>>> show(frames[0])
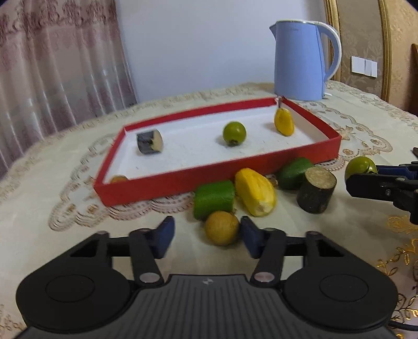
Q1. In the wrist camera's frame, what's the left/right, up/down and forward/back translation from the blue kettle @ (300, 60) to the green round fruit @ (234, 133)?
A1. 20.6 cm to the left, 24.1 cm down and 13.8 cm back

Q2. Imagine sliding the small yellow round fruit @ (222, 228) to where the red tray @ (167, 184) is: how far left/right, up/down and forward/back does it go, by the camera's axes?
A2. 5.4 cm to the left, 3.2 cm up and 5.3 cm forward

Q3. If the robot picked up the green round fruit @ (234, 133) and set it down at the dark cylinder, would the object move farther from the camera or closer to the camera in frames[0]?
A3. Closer

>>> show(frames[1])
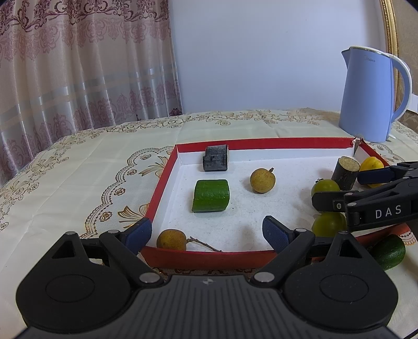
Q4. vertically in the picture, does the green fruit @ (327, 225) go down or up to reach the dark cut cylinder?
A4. Up

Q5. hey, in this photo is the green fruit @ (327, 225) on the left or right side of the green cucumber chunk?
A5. Right

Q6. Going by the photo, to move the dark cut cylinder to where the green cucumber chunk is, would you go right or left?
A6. Left

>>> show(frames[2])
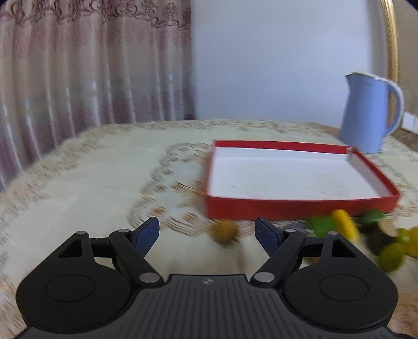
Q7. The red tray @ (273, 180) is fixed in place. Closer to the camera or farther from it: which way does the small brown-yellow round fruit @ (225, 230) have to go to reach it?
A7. Farther

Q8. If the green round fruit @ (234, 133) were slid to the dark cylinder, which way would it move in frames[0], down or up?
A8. Down

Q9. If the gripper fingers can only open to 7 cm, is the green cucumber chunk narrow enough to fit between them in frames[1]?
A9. Yes

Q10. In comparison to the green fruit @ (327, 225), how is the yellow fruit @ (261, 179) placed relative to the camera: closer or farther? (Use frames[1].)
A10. Farther

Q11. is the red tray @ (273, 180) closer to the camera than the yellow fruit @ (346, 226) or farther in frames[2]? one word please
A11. Farther

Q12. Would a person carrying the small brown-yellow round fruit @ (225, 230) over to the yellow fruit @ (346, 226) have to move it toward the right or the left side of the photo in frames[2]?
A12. Right

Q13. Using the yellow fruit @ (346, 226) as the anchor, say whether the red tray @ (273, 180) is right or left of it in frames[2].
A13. Left

